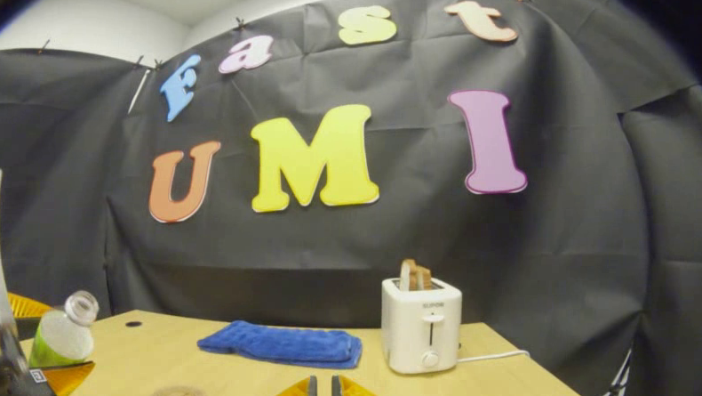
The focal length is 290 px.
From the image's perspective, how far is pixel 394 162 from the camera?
0.689m

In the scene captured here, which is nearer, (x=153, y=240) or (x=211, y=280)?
(x=211, y=280)

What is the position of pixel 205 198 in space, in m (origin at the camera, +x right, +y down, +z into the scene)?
(-0.446, -0.013, 0.799)

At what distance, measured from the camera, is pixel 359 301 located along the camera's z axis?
0.641 m

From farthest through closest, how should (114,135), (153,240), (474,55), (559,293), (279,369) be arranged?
(114,135)
(153,240)
(474,55)
(559,293)
(279,369)

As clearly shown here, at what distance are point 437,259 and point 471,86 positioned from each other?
0.527 meters

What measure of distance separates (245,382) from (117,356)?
0.331m

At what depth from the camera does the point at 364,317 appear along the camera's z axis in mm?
634

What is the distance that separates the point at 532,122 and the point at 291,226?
70.6 centimetres

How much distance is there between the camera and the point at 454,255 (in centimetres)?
61.8

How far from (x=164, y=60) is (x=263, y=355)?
1612 millimetres

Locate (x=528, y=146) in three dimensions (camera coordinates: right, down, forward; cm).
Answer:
(43.2, -16.6, 59.3)

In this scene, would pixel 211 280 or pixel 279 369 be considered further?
pixel 211 280

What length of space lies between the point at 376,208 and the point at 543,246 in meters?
0.425

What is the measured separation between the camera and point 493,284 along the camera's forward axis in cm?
59.3

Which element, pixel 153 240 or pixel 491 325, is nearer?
pixel 491 325

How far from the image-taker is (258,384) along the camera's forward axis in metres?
0.349

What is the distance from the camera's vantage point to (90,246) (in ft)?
2.459

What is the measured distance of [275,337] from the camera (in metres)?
0.541

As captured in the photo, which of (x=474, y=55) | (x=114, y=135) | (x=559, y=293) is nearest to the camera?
(x=559, y=293)

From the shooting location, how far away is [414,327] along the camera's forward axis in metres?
0.398

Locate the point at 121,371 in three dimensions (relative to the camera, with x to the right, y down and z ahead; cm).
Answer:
(-43.5, 34.3, 30.1)

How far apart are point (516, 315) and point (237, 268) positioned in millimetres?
752
